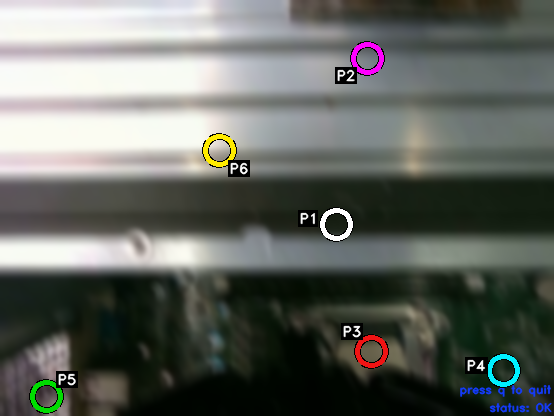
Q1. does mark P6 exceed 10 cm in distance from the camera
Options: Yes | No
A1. Yes

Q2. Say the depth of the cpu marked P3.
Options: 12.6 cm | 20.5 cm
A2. 20.5 cm

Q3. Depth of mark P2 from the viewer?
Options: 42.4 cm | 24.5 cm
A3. 24.5 cm

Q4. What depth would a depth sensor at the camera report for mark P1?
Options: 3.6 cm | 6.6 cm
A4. 6.6 cm

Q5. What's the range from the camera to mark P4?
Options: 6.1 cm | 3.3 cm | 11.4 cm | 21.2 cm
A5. 21.2 cm

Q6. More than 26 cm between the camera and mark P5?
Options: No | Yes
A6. No

